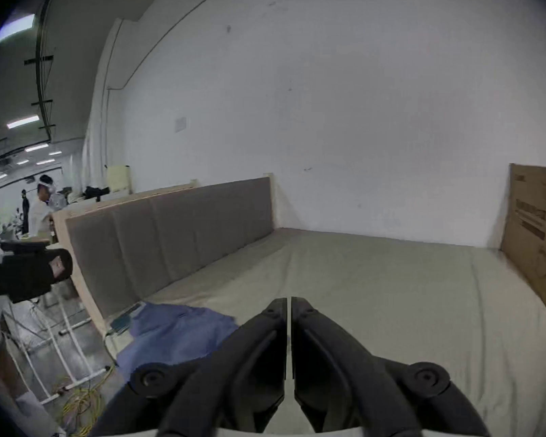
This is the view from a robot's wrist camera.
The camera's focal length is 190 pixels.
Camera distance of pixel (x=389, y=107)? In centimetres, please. 78.9 cm.
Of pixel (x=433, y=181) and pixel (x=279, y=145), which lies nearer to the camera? Pixel (x=433, y=181).
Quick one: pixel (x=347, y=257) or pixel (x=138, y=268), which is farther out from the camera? Pixel (x=347, y=257).
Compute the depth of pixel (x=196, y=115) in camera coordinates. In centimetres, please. 155.4 cm.
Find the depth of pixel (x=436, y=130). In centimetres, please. 68.1 cm.
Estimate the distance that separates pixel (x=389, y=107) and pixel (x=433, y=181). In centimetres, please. 45.8 cm.
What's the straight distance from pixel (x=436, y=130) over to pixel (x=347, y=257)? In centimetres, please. 81.8 cm.
